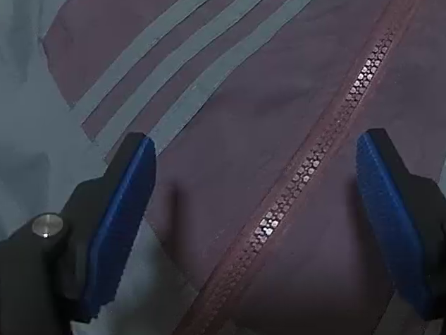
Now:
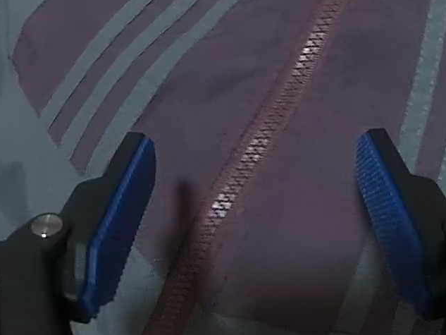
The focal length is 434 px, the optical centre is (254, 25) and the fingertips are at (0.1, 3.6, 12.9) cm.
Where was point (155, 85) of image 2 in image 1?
[205, 94]
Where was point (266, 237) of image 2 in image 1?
[306, 259]
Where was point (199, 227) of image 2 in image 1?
[244, 243]
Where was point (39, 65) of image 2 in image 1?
[74, 54]
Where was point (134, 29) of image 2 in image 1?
[184, 32]
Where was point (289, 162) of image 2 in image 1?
[337, 186]
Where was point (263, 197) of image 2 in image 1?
[308, 218]
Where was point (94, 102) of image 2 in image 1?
[136, 103]
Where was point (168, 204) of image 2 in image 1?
[205, 216]
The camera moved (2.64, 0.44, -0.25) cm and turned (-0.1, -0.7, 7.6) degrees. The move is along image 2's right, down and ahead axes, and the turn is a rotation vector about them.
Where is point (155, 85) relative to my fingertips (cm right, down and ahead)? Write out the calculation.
Same point in image 1: (205, 94)
Lens distortion: small
Corrected for the turn = (205, 94) rotated by (0.1, 0.7, -7.6) degrees = (220, 99)
Parallax in x = 220 - 155 = 65 px
Pixels from centre = 220 - 254 = -34 px
Depth = (focal length * move right - pixels from centre * move ahead) / parallax = (434 * 2.64 - (-34) * (-0.25)) / 65 = (1145.76 - 8.5) / 65 = 1137.26 / 65 = 17.5 cm
Right of the camera = (x - centre x) * depth / focal length = (155 - 254) * 17.5 / 434 = -4.0 cm
Down from the camera = (y - centre y) * depth / focal length = (85 - 25) * 17.5 / 434 = 2.4 cm
Offset = (right, down, depth) - fingertips = (-4.0, 2.4, 17.5) - (0.1, 3.6, 12.9) = (-4.1, -1.2, 4.6) cm
Would closing now pinch that exact spot? no
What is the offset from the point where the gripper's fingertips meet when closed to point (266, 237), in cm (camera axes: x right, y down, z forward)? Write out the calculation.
Same point in image 1: (306, 259)
Lens distortion: too large to triangulate
Estimated depth ~ 13.5 cm
Right of the camera ~ 0.4 cm
Down from the camera ~ 7.2 cm
Offset = (right, down, depth) - fingertips = (0.4, 7.2, 13.5) - (0.1, 3.6, 12.9) = (0.3, 3.6, 0.6) cm
Would closing now pinch that exact spot? no
